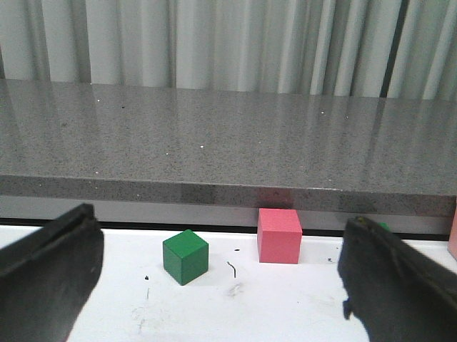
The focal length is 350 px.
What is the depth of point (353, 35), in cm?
103.7
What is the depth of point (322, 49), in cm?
105.3
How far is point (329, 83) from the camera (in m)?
1.125
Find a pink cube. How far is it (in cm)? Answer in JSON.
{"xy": [278, 227], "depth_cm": 51.9}
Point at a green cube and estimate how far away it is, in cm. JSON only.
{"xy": [186, 251], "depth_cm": 48.0}
